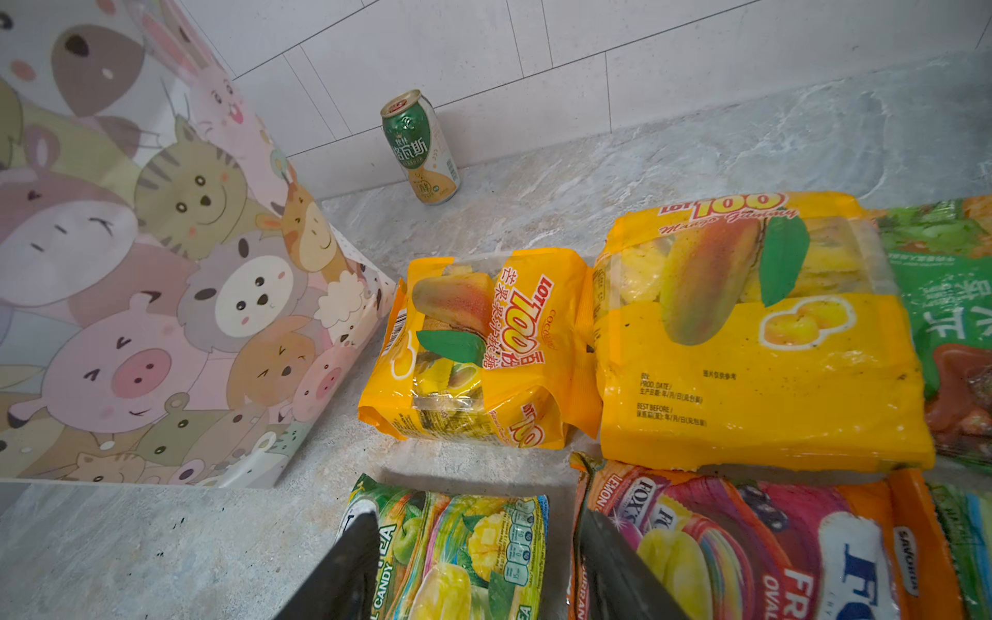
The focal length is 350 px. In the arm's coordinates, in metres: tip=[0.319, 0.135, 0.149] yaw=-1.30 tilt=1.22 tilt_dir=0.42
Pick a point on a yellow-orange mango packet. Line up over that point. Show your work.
Yellow-orange mango packet: at (756, 360)
Going straight down, the gripper lands at: (566, 596)
Offset right in the image ≈ 0.120 m
Offset up in the image ≈ 0.082 m
Image right, in the arm's axes = (cos(yaw), sin(yaw)) = (cos(-1.30), sin(-1.30)) = (0.267, -0.964)
Image up, in the arm's axes = (-sin(yaw), cos(yaw)) = (0.964, 0.267)
Move = offset right * image right + offset up * image up = 0.120 * (0.267, -0.964) + 0.082 * (0.964, 0.267) = (0.111, -0.094) m
Target = tip + move = (0.319, 0.135) + (0.111, -0.094) = (0.430, 0.041) m
Length of the move = sqrt(0.111^2 + (-0.094)^2) = 0.145 m
Lined up to begin with (within 0.02 m)? 0.145 >= 0.02, so no
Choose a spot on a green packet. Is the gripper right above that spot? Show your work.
Green packet: at (460, 545)
Going straight down, the gripper lands at: (566, 596)
Offset right in the image ≈ -0.048 m
Offset up in the image ≈ 0.019 m
Image right, in the arm's axes = (cos(yaw), sin(yaw)) = (cos(-1.30), sin(-1.30)) = (0.267, -0.964)
Image up, in the arm's axes = (-sin(yaw), cos(yaw)) = (0.964, 0.267)
Move = offset right * image right + offset up * image up = -0.048 * (0.267, -0.964) + 0.019 * (0.964, 0.267) = (0.005, 0.051) m
Target = tip + move = (0.319, 0.135) + (0.005, 0.051) = (0.324, 0.186) m
Length of the move = sqrt(0.005^2 + 0.051^2) = 0.051 m
Lined up (within 0.02 m)? 0.051 >= 0.02, so no
